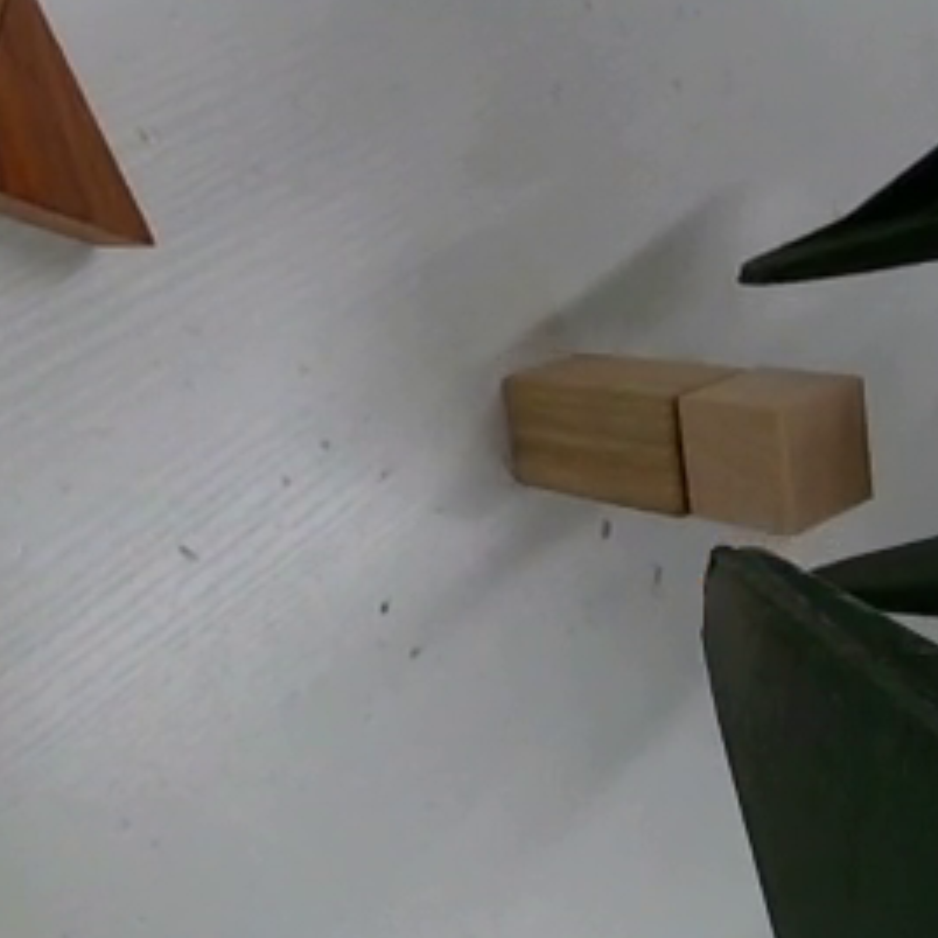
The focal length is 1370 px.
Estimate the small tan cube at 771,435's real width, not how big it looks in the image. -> 3.9 cm.
